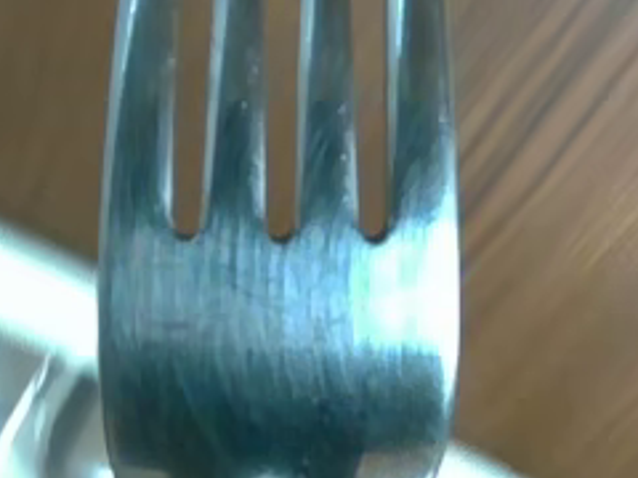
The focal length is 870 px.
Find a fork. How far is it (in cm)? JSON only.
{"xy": [277, 341], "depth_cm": 8.6}
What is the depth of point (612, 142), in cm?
21.9
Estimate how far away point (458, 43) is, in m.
0.208
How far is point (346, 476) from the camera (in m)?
0.088
